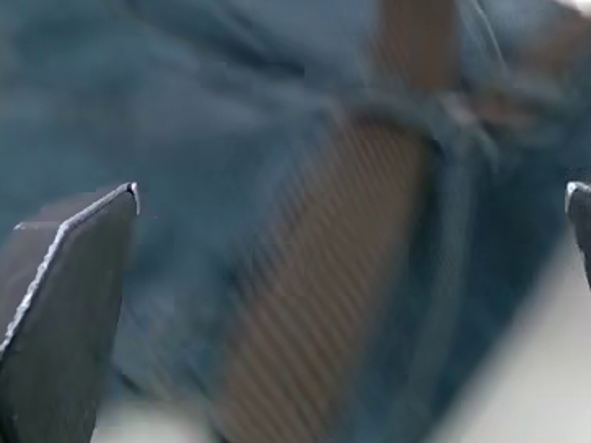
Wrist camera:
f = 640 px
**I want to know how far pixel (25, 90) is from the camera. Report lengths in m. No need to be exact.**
0.31 metres

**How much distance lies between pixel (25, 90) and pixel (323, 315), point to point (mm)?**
206 millimetres

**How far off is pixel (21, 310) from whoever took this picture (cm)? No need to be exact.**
7 centimetres

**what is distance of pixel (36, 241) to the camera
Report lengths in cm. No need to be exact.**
7 centimetres

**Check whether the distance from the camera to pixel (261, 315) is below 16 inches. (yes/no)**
Yes

